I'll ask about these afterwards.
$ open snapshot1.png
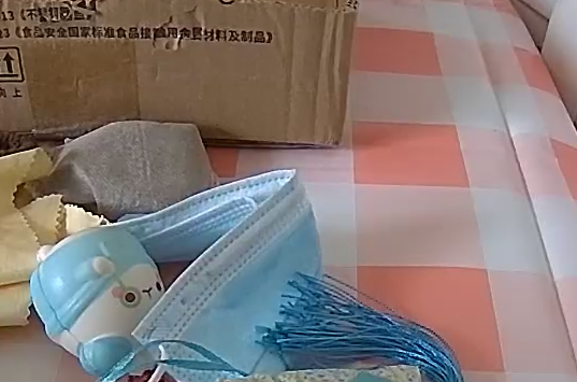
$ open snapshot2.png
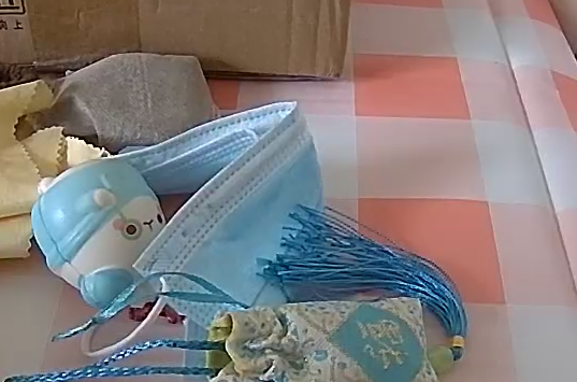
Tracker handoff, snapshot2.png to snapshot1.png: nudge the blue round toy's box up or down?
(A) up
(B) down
B
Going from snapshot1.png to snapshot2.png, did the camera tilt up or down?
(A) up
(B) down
B
